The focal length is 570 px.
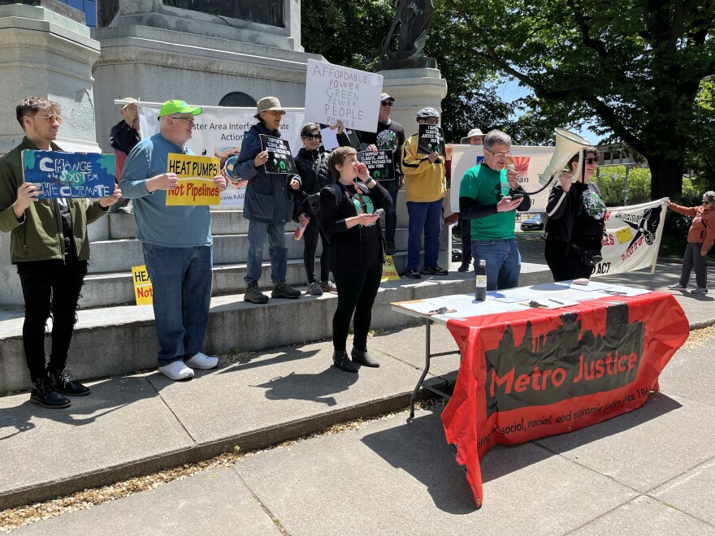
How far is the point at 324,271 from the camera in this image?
20.2 ft

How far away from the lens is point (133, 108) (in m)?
6.22

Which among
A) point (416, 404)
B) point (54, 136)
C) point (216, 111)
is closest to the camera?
point (54, 136)

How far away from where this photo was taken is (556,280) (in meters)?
5.54

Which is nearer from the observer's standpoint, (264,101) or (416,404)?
(416,404)

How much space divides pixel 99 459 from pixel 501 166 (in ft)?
12.5

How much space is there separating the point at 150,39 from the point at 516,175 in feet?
17.0

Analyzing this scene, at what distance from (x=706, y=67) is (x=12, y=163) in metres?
19.1

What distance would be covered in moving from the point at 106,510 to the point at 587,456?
9.55 ft

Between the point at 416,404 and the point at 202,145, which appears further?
the point at 202,145

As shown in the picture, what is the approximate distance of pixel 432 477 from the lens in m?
3.38

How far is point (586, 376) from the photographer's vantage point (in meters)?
4.07

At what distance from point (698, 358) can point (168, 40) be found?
24.3 feet

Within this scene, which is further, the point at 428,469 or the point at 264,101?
the point at 264,101

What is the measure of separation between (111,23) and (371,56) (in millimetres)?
14305

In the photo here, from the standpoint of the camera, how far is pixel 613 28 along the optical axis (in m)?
17.7

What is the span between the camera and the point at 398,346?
5715 mm

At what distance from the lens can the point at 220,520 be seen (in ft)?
9.57

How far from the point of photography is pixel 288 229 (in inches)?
290

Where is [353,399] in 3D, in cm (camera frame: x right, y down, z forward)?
(-3, 99, 425)

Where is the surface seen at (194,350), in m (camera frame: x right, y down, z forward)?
(-1.39, 0.70, 4.81)

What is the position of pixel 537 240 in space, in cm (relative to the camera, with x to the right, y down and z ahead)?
(664, -100, 2088)

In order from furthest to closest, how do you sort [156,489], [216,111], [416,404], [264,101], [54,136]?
[216,111], [264,101], [416,404], [54,136], [156,489]
